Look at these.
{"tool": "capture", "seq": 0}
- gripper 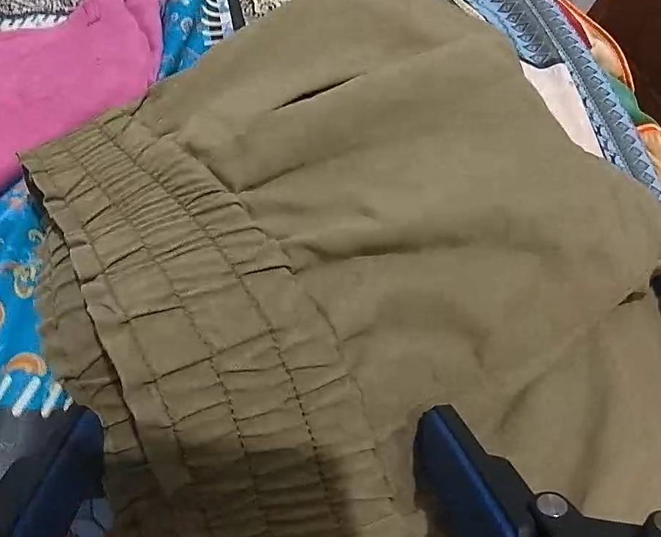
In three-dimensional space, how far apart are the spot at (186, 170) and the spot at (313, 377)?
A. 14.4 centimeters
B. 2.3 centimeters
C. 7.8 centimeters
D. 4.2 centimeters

C

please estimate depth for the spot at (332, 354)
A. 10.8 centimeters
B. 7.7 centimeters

A

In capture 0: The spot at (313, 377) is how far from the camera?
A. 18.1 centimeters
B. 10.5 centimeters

B

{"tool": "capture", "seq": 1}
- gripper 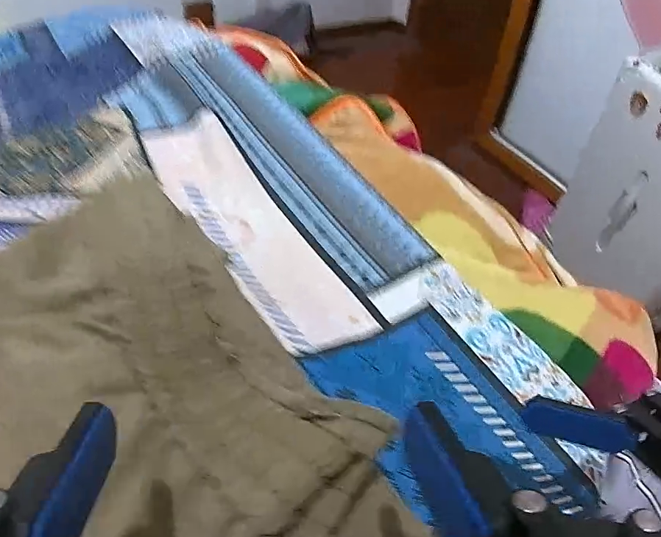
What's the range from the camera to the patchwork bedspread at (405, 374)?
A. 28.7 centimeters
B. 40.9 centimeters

A

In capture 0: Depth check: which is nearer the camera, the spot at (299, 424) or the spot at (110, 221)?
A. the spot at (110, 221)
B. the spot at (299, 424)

B

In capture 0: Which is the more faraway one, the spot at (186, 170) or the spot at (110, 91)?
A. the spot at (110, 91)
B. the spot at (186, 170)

A

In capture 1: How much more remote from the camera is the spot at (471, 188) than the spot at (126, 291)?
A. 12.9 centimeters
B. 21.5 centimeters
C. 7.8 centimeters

B

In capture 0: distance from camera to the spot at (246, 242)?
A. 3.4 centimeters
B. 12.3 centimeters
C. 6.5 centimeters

B

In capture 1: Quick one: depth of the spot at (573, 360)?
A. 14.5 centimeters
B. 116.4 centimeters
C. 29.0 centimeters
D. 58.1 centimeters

C

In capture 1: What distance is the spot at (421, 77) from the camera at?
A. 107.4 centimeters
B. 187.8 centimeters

B

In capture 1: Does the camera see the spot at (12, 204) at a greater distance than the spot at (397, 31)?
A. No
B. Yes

A

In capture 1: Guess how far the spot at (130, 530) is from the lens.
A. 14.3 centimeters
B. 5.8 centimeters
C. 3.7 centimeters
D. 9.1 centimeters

A

